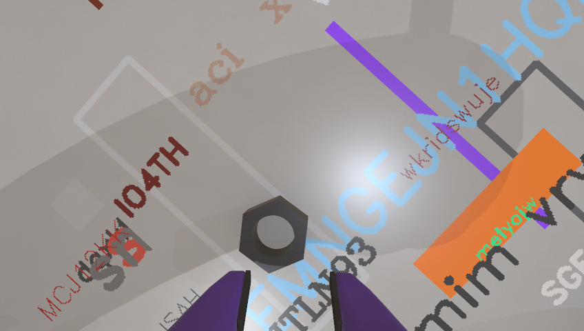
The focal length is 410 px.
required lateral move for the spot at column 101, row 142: Left.
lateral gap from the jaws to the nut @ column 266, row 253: Left: 10 mm.
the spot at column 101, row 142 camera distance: 175 mm.
